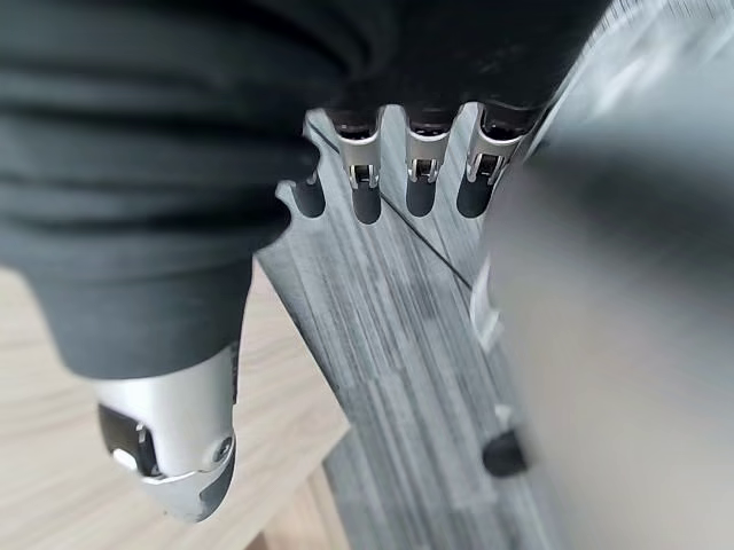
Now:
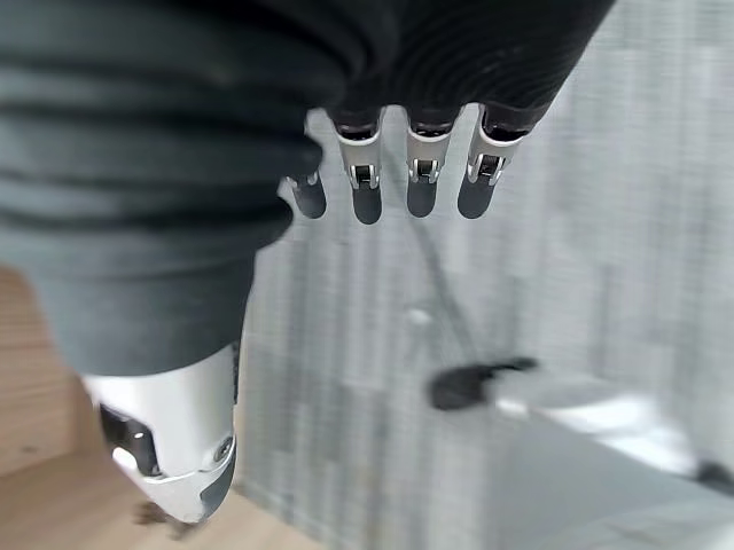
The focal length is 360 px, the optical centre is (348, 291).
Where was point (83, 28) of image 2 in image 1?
on the gripper
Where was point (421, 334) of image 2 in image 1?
[512, 417]
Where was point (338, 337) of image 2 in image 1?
[431, 451]
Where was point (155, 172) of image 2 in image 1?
on the gripper
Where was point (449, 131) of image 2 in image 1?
on the gripper
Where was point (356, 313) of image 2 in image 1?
[437, 421]
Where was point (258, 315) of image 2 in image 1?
[339, 459]
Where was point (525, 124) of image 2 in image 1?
on the gripper
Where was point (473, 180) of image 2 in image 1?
on the gripper
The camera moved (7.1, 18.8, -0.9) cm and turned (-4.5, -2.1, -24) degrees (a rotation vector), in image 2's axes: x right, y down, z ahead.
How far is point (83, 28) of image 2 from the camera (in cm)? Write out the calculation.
Same point in image 1: it moves with the camera, so can't triangulate
Depth by eye ~ 3.8 cm
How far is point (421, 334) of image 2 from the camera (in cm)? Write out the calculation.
Same point in image 1: (512, 417)
Lens distortion: small
Without the rotation = (512, 417) rotated by (4.5, 2.1, 24) degrees = (463, 445)
Disparity in y = 445 - 334 = 111 px
Pixels from centre = 445 - 291 = 154 px
Depth = (focal length * move down - pixels from centre * move ahead) / disparity = (360 * 18.8 - 154 * (-0.9)) / 111 = (6768 - (-138.6)) / 111 = 6906.6 / 111 = 62.2 cm
